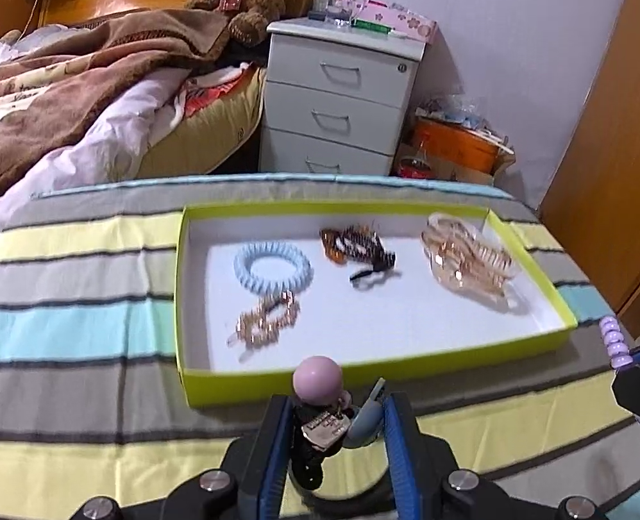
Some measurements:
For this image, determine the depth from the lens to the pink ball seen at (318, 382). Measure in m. 0.107
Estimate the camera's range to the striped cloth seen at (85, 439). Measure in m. 0.167
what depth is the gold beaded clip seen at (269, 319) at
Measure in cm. 24.8
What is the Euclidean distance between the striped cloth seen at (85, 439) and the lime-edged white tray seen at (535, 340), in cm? 28.5
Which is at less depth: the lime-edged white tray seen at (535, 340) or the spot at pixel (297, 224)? lime-edged white tray seen at (535, 340)
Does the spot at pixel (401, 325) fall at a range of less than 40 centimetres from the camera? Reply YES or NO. YES.
